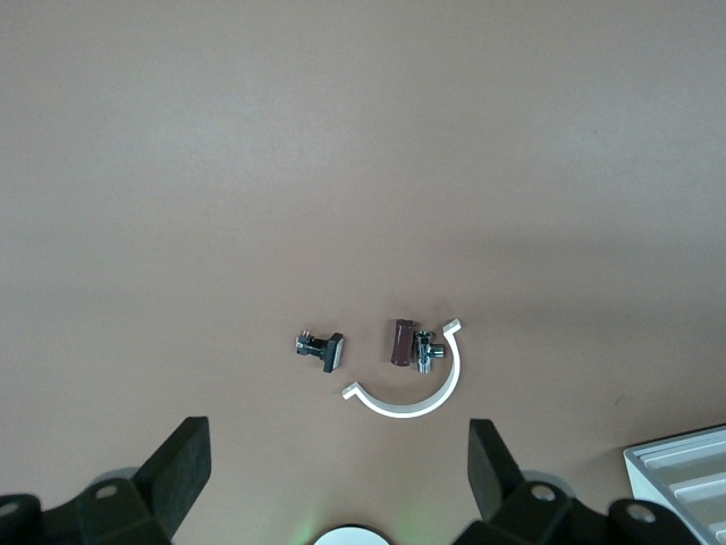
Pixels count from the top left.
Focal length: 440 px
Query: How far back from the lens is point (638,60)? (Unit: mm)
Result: 544
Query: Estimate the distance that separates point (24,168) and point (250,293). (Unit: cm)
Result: 35.6
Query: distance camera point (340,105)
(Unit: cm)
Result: 57.1
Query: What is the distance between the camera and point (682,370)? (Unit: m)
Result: 0.628
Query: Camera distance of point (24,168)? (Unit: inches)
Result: 23.9
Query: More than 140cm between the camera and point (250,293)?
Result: No
